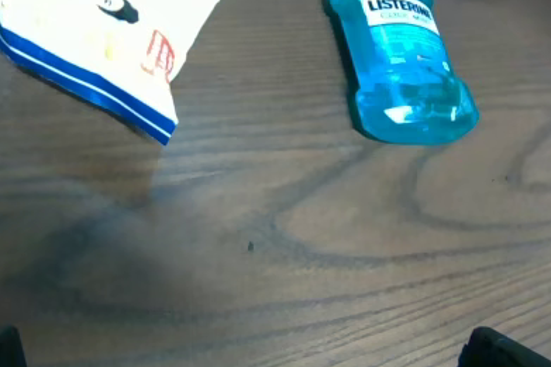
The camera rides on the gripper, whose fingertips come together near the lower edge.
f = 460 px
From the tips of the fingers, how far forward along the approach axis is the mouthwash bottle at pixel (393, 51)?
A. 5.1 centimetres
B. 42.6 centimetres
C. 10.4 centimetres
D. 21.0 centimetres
D. 21.0 centimetres

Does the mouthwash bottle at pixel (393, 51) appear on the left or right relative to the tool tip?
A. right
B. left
A. right

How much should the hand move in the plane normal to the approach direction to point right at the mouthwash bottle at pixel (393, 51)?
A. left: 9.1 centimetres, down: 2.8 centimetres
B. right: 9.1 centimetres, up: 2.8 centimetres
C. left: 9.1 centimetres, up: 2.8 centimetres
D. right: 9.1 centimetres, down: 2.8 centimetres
B. right: 9.1 centimetres, up: 2.8 centimetres

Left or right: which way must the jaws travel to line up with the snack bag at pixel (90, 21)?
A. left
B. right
A. left

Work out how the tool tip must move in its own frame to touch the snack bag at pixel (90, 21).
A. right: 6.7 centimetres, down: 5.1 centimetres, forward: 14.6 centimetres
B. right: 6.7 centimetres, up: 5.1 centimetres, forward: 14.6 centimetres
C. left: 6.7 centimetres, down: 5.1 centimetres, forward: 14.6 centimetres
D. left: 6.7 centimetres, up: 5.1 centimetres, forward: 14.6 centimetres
D. left: 6.7 centimetres, up: 5.1 centimetres, forward: 14.6 centimetres

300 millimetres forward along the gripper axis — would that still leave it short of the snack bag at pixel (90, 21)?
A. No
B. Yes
A. No

